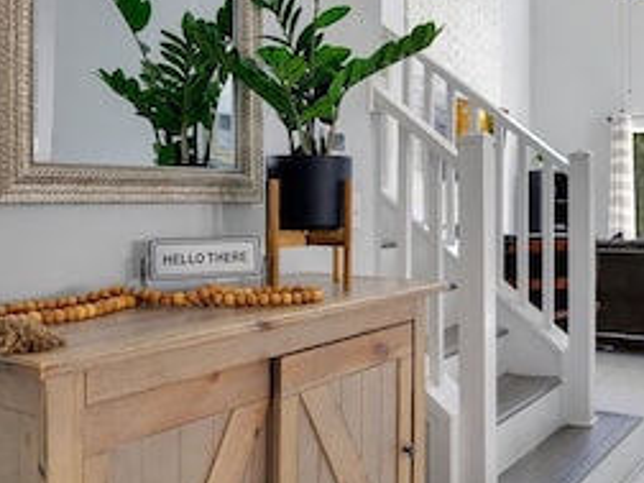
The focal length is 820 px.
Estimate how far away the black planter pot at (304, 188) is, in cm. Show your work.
Endpoints: (268, 173), (351, 173)
True span ≈ 19.3 cm
Span in the image = 351 - 268 = 83 px
Distance from the camera = focal length * true span / span in the image = 820 * 19.3 / 83 = 190.7 cm
